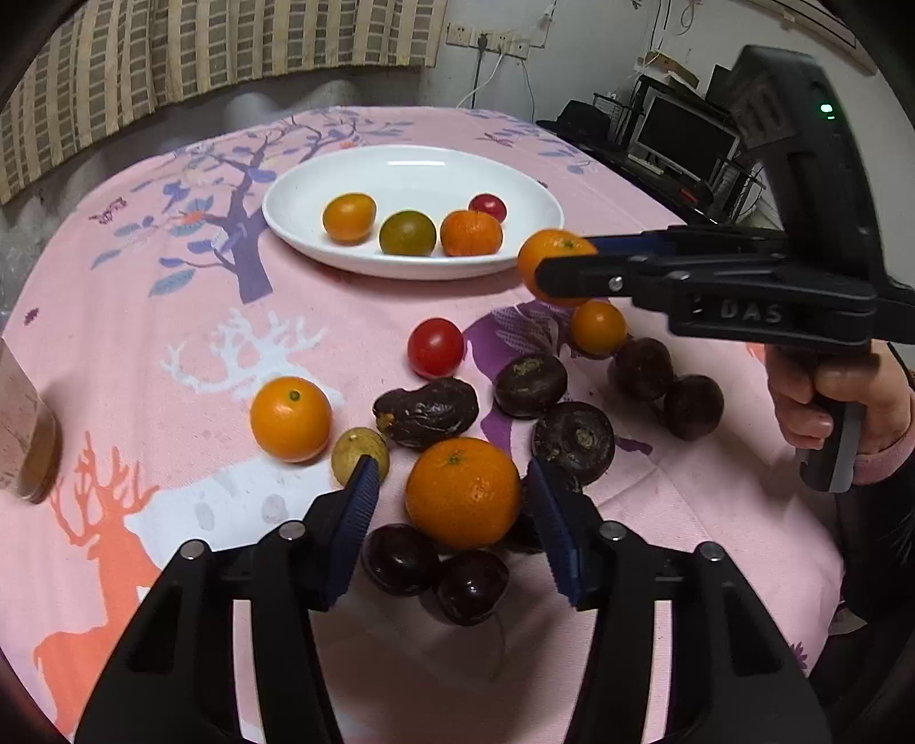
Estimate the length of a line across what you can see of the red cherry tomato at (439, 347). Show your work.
Actual span ≈ 2.9 cm
Edge pixels: (408, 351), (464, 345)
Span in pixels = √((464 - 408)² + (351 - 345)²) = 56 px
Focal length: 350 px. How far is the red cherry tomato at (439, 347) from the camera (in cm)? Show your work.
Depth = focal length × actual span / span in pixels = 350 × 2.9 / 56 = 18.1 cm
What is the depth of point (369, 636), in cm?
10.7
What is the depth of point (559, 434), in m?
0.157
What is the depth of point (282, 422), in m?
0.126
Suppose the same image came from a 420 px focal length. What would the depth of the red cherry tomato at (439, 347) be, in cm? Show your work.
Depth = focal length × actual span / span in pixels = 420 × 2.9 / 56 = 21.8 cm
